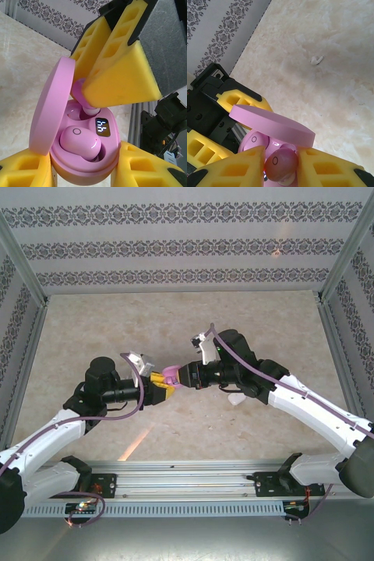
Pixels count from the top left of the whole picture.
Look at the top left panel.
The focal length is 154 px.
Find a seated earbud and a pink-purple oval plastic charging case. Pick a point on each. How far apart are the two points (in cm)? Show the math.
Seated earbud: at (79, 142), depth ≈ 7.4 cm
Pink-purple oval plastic charging case: at (85, 176), depth ≈ 6.8 cm
Difference across the image ≈ 1.4 cm
Depth difference = 7.4 - 6.8 = 0.6 cm
Distance = √(difference across the image² + depth difference²) = √(1.4² + 0.6²) = 1.5 cm
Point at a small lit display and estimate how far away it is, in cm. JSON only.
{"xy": [102, 127], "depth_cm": 9.1}
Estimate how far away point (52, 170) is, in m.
0.073
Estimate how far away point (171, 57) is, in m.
0.079
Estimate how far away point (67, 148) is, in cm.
7.4
